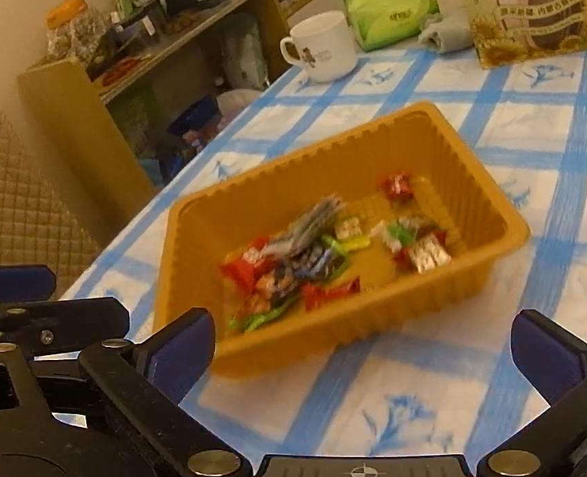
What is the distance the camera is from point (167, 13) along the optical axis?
4.161 ft

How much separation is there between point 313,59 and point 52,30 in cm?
80.7

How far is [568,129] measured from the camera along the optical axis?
0.446m

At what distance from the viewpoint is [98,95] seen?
0.964m

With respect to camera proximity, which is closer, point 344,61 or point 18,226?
point 344,61

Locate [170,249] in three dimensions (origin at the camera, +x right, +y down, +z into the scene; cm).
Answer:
(-11.0, 1.1, 44.5)

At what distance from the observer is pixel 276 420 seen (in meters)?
0.352

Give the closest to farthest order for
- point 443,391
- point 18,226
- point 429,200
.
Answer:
point 443,391
point 429,200
point 18,226

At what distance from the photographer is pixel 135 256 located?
0.583m

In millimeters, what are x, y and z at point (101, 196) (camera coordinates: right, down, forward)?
(-519, -103, 1308)

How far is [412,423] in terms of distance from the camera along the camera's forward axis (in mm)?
309

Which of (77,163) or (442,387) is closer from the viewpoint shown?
(442,387)

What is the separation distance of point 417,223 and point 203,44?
135.4 cm

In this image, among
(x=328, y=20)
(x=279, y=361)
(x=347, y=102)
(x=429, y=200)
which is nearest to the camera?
(x=279, y=361)

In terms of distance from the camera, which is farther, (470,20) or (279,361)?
(470,20)

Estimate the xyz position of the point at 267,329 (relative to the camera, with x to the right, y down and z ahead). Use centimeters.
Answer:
(-1.7, 5.9, 32.8)

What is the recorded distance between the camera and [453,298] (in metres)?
0.354

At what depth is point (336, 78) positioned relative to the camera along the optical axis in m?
0.712

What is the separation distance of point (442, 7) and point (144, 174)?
701 millimetres

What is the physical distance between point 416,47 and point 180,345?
69.1 cm

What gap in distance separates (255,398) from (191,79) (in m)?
1.370

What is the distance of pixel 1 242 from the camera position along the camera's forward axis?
1.028 meters

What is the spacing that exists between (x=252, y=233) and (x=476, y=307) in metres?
0.237
